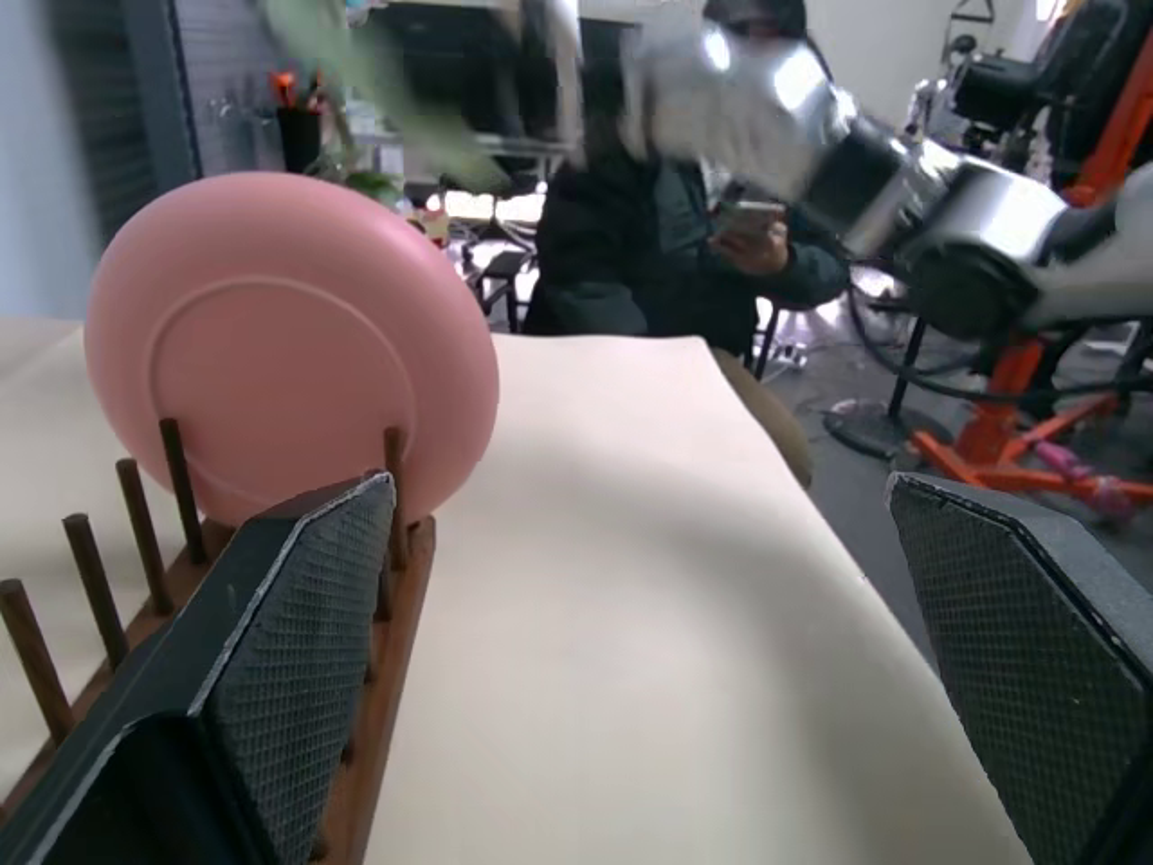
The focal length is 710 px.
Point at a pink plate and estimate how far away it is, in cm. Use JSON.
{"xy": [271, 310], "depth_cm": 29.8}
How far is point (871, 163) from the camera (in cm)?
34.3
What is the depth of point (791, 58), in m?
0.334
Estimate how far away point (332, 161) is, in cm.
116.7
